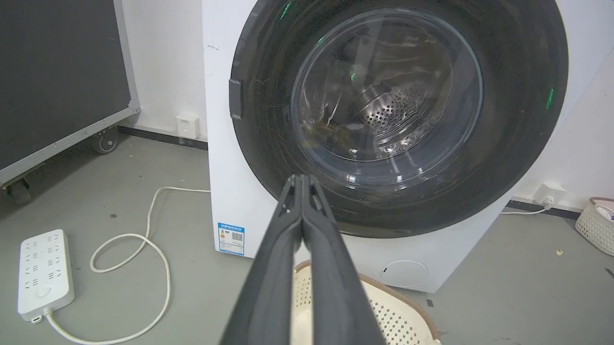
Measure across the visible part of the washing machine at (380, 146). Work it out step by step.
True size ≈ 56.9 cm
Edges: (208, 146), (545, 146)
Size in the image = 545 − 208 = 337 px
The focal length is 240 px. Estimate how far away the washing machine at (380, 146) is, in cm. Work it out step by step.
Depth = focal length × true size / size in the image = 240 × 56.9 / 337 = 40.5 cm
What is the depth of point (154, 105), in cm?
107.6
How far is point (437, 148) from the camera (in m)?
0.439
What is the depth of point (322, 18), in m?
0.334
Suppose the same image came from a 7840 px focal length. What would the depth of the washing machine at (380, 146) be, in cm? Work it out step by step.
Depth = focal length × true size / size in the image = 7840 × 56.9 / 337 = 1323.7 cm
